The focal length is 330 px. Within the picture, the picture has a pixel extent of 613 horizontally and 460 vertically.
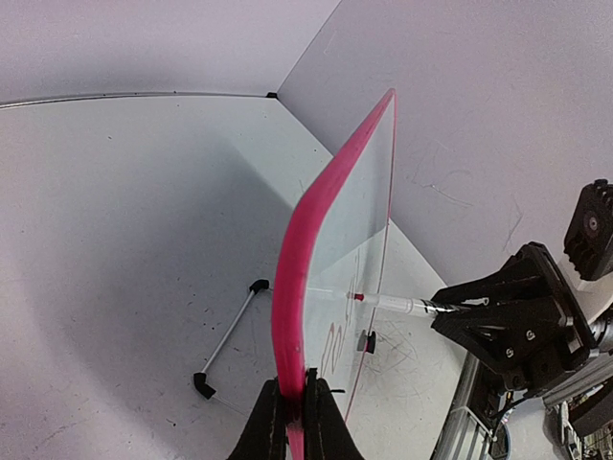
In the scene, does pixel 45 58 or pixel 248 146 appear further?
pixel 248 146

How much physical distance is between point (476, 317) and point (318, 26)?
29.58 inches

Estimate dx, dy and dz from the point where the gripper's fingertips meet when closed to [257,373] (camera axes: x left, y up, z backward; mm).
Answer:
(42, -99, -211)

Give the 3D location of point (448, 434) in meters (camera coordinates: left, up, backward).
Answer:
(-0.216, -0.302, -0.368)

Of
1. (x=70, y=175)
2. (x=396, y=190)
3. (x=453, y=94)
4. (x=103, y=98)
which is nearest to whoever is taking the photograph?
(x=70, y=175)

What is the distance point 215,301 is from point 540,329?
0.30 metres

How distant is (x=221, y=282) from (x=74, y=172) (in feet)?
0.74

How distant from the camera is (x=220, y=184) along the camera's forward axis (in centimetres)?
46.3

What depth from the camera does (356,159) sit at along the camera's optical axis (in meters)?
0.12

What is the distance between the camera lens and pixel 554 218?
517 millimetres

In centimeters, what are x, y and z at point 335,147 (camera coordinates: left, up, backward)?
(-9.0, 18.5, -76.7)

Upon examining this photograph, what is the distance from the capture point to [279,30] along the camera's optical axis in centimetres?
62.8

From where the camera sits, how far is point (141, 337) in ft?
0.86

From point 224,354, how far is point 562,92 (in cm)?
70.9

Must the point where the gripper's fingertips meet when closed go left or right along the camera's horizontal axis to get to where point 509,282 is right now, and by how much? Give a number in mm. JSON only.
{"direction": "right", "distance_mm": 133}

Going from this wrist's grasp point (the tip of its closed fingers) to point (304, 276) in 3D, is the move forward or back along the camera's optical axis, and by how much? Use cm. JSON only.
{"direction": "back", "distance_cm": 2.3}

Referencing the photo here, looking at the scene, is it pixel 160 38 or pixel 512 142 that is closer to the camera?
pixel 160 38

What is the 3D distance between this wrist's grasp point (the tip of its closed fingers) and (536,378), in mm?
181

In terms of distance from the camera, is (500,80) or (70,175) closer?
(70,175)

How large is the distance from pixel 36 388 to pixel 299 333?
0.26 metres

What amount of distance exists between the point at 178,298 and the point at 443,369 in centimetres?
42.5

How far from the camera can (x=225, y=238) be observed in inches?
15.80

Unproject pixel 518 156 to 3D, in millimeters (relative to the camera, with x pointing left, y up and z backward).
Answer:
(-436, 133, -536)

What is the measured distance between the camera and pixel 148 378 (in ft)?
0.80

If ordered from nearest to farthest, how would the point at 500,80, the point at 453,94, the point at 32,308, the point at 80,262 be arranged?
1. the point at 32,308
2. the point at 80,262
3. the point at 500,80
4. the point at 453,94

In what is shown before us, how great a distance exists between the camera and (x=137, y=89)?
517mm

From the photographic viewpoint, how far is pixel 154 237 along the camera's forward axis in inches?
13.46
